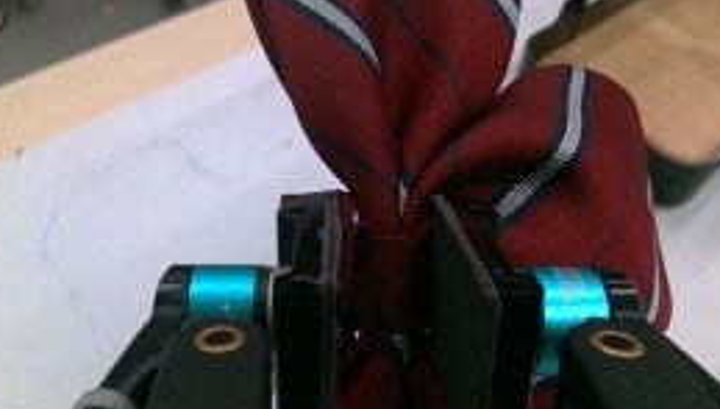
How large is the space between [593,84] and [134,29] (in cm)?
135.8

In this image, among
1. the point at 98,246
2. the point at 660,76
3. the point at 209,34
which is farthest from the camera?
the point at 209,34

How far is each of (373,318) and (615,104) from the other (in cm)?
5.0

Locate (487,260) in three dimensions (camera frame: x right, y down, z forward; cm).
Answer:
(1.6, 0.7, 7.8)

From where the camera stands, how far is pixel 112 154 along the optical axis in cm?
25.7

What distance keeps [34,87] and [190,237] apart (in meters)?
0.141

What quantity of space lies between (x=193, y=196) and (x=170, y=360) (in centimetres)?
19.2

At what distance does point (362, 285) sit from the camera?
0.298 ft

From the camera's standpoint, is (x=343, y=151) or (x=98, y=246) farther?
(x=98, y=246)

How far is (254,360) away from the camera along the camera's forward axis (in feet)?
0.212

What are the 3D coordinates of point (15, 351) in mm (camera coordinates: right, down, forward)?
(-119, 51, 200)

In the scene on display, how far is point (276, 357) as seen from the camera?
2.96 inches

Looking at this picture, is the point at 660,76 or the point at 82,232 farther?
the point at 660,76

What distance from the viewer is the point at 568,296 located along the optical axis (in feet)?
0.257

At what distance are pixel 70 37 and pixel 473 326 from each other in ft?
4.564

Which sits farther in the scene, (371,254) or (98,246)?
(98,246)

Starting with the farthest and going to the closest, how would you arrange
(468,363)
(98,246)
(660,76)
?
(660,76) → (98,246) → (468,363)

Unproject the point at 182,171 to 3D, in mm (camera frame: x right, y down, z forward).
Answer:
(-77, -14, 255)

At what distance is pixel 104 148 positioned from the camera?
0.847 ft

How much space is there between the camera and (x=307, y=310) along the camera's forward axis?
0.073 metres

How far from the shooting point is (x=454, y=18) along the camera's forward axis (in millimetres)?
91

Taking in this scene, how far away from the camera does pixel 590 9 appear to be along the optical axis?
1.019ft

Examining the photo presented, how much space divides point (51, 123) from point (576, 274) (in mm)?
275
